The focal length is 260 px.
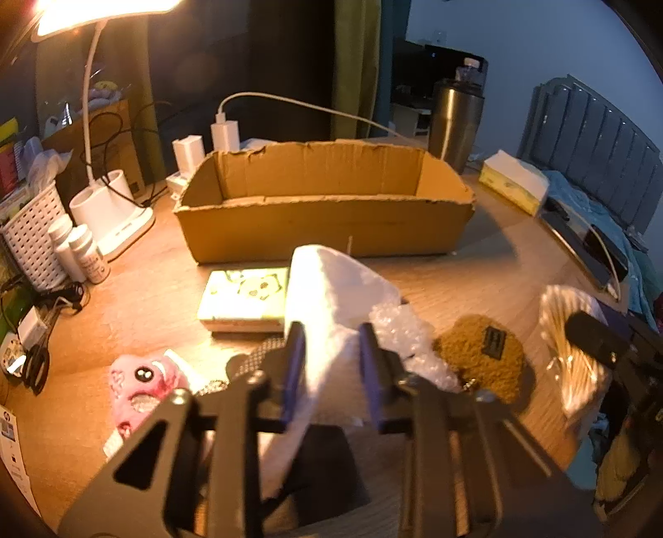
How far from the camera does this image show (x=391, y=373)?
0.082 metres

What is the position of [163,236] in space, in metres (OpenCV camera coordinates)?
(-0.196, -0.036, 0.252)

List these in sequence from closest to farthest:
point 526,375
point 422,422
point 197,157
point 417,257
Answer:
1. point 422,422
2. point 526,375
3. point 417,257
4. point 197,157

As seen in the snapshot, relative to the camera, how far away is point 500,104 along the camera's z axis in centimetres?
129.0

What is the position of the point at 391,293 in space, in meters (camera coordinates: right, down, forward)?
(0.043, 0.019, 0.174)

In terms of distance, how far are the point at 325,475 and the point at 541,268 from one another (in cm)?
31.1

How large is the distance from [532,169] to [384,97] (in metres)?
0.799

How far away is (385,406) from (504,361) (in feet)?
0.375

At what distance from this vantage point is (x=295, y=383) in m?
0.083

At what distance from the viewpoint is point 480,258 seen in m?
0.241

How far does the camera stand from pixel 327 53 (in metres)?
0.683

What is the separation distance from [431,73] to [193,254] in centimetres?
186.6

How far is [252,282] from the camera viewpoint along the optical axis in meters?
0.175

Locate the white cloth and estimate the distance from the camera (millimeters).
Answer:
(332,298), 119 millimeters

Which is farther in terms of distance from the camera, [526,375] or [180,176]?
[180,176]

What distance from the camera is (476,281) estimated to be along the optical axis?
21.7 cm

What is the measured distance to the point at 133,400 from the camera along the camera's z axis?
0.092m

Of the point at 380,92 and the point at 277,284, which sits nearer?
the point at 277,284

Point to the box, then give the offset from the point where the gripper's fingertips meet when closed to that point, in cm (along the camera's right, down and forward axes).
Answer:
(323,215), offset (-0.4, -7.3, 5.6)
